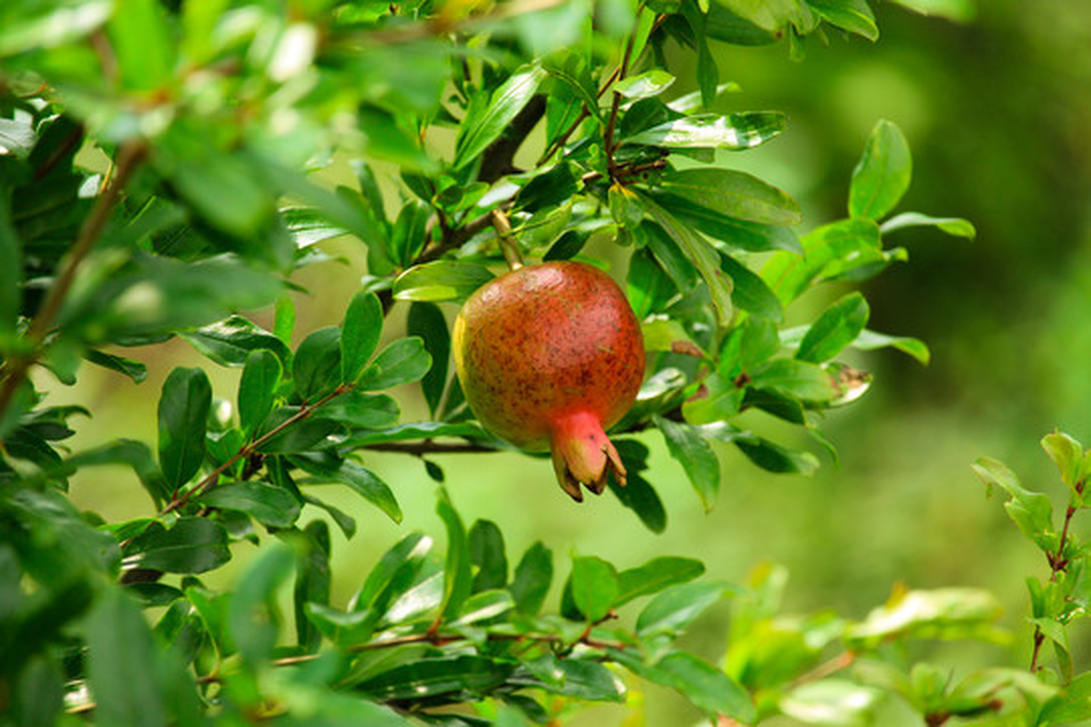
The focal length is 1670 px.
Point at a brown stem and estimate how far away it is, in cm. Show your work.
Location: (1055, 570)
Edges: (1031, 671), (1077, 483)
Span in pixels = √((1077 − 1031)² + (671 − 483)²) = 194 px
Real span ≈ 7.1 cm
Depth = focal length × real span / span in pixels = 1670 × 7.1 / 194 = 61.1 cm
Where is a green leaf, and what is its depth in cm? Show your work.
Location: (164, 297)
Edges: (61, 312), (277, 281)
Span in pixels = √((277 − 61)² + (312 − 281)²) = 218 px
Real span ≈ 5.5 cm
Depth = focal length × real span / span in pixels = 1670 × 5.5 / 218 = 42.1 cm
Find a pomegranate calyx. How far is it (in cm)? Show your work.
Location: (584, 455)
Edges: (570, 414), (597, 493)
Span in pixels = √((597 − 570)² + (493 − 414)²) = 83 px
Real span ≈ 2.9 cm
Depth = focal length × real span / span in pixels = 1670 × 2.9 / 83 = 58.3 cm
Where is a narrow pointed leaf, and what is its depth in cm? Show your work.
Location: (714, 132)
Edges: (625, 140), (782, 126)
Span in pixels = √((782 − 625)² + (140 − 126)²) = 158 px
Real span ≈ 5.6 cm
Depth = focal length × real span / span in pixels = 1670 × 5.6 / 158 = 59.2 cm
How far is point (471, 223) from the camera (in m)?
0.683
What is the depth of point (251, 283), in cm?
41.9
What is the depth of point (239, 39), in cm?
40.8
